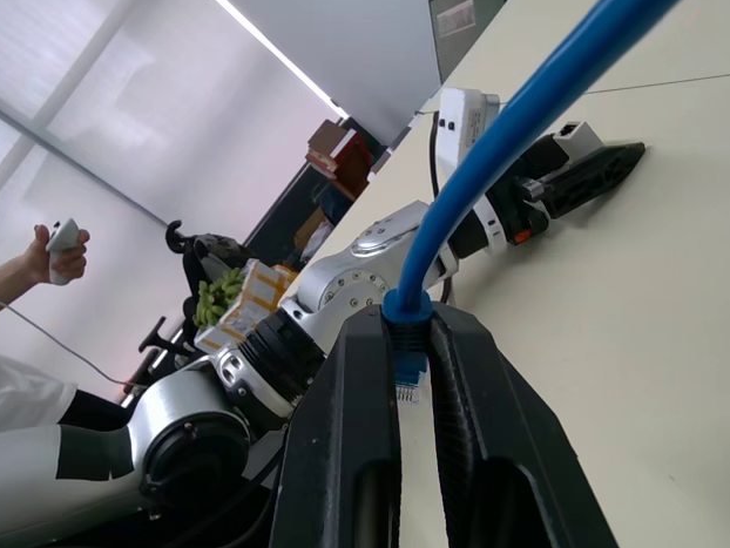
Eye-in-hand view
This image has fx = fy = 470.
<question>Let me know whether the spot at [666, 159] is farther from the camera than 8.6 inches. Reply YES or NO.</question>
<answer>YES.</answer>
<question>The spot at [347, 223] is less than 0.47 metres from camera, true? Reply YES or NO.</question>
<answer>NO.</answer>
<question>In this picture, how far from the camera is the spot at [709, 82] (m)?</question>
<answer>About 0.294 metres.</answer>
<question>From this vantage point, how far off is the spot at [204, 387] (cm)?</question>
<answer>About 30.1 centimetres.</answer>
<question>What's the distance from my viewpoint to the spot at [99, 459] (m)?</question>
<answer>About 0.275 metres.</answer>
